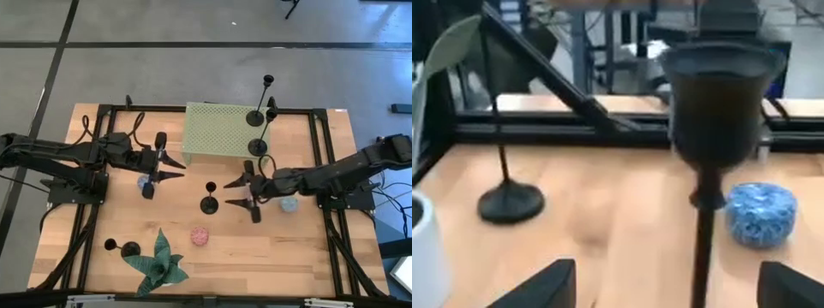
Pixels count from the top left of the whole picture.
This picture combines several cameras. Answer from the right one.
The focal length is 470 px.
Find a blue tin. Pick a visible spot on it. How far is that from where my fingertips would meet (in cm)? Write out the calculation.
Where the fingertips would meet: at (673, 281), depth ≈ 10.9 cm
Blue tin: at (761, 214), depth ≈ 40.6 cm
Ahead = object depth - fingertip depth = 40.6 - 10.9 = 29.7 cm
Right of the fingertips ≈ 10.5 cm
Down from the fingertips ≈ -0.8 cm
Distance = √(ahead² + right² + down²) = √(29.7² + 10.5² + (-0.8)²) = 31.5 cm
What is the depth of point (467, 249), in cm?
42.9
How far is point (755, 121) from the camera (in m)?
0.12
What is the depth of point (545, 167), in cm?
56.0
